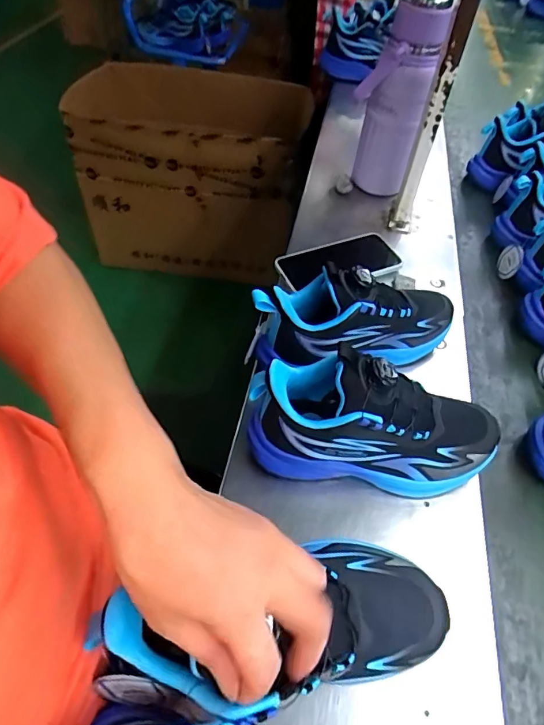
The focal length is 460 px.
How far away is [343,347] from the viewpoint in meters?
0.349

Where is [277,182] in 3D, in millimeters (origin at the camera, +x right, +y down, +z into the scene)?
(16, -501, 1248)

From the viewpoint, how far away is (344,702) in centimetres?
33.2

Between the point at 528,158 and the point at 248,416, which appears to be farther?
the point at 528,158

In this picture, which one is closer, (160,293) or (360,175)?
(360,175)

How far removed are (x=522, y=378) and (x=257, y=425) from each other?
344mm

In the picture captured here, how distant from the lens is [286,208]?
1.299 meters

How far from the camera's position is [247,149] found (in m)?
1.208

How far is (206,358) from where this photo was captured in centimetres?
187.2

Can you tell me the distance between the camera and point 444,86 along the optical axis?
0.519 m

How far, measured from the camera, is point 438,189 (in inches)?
29.10

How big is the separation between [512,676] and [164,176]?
1355mm

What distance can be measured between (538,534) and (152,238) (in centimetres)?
144.4

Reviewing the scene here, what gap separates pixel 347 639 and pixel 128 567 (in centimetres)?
15.7

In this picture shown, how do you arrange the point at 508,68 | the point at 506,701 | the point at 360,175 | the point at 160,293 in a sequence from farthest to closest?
the point at 160,293, the point at 508,68, the point at 360,175, the point at 506,701

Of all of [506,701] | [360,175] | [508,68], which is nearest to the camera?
[506,701]

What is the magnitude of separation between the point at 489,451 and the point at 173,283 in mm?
1525

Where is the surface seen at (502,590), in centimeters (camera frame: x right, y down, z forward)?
(20.0, 19.7, 40.0)

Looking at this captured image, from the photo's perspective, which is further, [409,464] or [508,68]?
[508,68]

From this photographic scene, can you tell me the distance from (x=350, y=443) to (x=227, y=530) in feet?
0.543

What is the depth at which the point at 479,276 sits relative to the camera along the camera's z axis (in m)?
0.658

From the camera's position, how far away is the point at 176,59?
64.47 inches

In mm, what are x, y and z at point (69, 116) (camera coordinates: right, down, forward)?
(-576, -701, 1279)
